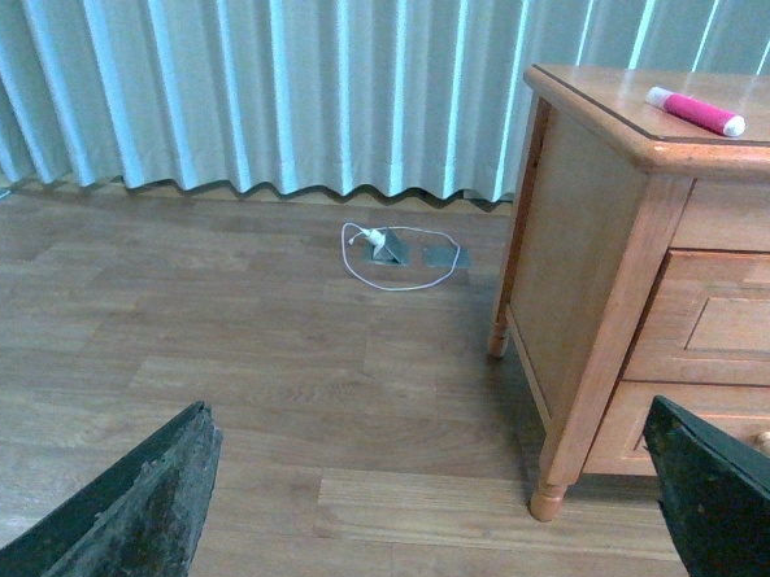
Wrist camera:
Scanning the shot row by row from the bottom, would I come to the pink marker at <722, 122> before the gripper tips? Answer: No
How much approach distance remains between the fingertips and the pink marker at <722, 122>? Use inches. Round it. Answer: 14 in
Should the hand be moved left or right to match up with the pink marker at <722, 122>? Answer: Right
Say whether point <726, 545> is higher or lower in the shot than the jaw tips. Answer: Lower
